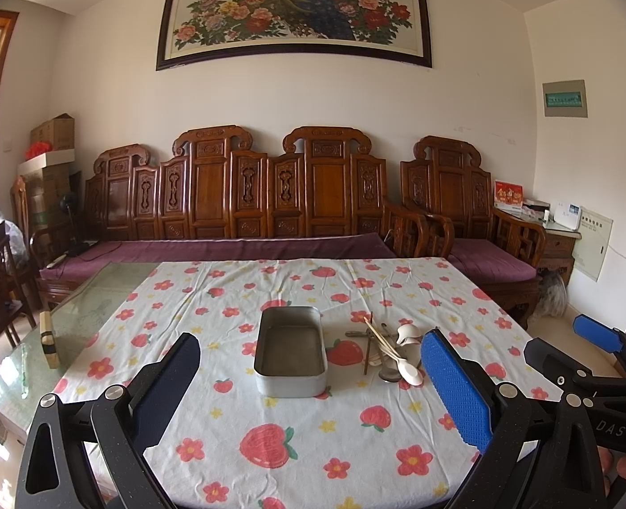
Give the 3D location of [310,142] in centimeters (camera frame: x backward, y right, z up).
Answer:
(-151.0, -1.6, 65.3)

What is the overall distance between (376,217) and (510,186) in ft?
3.584

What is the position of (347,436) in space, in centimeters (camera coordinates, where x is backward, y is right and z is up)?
(-34.0, 5.3, -27.0)

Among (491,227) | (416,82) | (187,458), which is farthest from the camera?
(491,227)

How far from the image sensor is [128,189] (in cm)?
149.6

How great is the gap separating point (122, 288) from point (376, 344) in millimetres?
774

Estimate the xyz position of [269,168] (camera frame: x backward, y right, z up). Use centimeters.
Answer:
(-152.8, -25.4, 50.1)

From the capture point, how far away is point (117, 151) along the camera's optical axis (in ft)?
4.707

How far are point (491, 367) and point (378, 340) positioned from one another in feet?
0.853

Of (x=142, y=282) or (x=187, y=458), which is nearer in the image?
(x=187, y=458)

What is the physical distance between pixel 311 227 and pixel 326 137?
0.542 metres

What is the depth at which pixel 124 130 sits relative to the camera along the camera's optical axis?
1.422 meters

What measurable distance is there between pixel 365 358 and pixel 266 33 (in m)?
1.792

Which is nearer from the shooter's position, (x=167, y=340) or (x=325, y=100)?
(x=167, y=340)

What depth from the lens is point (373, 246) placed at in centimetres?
140.3

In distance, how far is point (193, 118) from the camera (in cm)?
145.1

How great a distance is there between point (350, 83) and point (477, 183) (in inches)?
41.72

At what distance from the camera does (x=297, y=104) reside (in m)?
1.468

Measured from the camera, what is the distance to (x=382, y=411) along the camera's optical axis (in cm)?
38.1

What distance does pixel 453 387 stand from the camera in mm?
81

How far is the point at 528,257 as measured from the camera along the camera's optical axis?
1225 mm

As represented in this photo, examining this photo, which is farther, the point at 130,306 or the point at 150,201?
the point at 150,201

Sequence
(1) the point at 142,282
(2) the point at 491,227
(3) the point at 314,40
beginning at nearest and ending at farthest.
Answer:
(1) the point at 142,282 → (3) the point at 314,40 → (2) the point at 491,227
